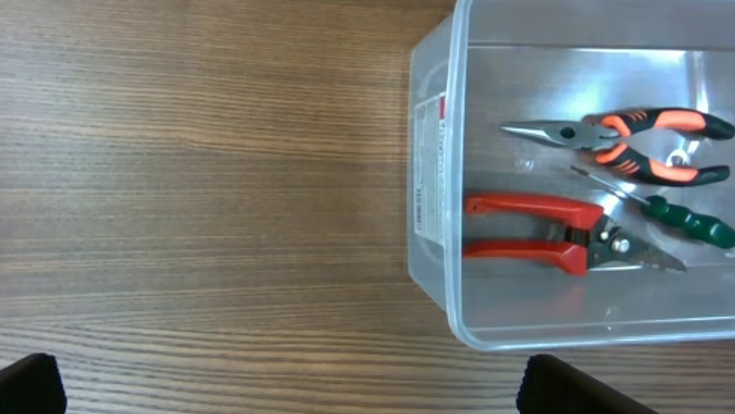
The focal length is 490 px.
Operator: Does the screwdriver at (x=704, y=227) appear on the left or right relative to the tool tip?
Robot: From what I can see, right.
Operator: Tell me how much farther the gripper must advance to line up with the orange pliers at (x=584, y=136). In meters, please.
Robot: Estimated 0.250 meters.
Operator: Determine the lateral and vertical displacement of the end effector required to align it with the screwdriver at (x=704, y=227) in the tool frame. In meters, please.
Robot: Move 0.292 meters right and 0.094 meters down.
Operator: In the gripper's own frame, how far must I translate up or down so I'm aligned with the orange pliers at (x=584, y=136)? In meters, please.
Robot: Move 0.032 meters down.
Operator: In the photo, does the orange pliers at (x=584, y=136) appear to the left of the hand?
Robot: no
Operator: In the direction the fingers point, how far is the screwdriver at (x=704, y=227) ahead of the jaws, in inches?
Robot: 9.1 inches forward.
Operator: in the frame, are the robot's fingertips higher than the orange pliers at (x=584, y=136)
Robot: No.
